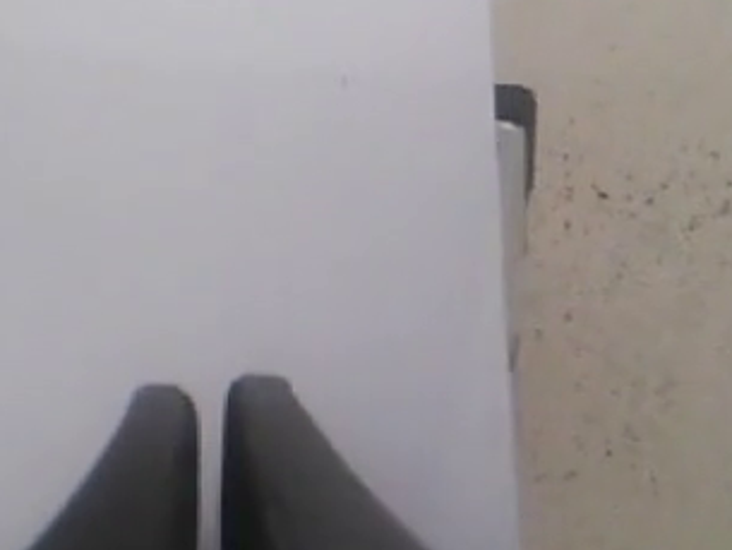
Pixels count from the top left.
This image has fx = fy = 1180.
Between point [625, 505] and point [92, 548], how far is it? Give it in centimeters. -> Estimated: 9.9 cm.
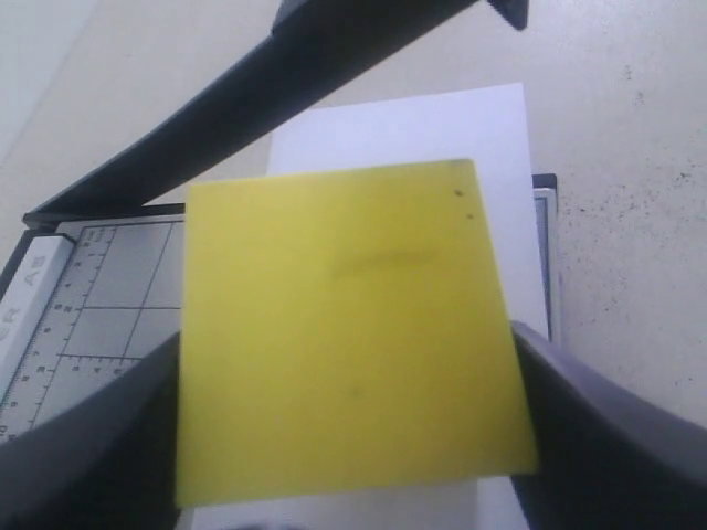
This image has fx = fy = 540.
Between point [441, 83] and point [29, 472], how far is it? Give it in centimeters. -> Estimated: 25.6 cm.
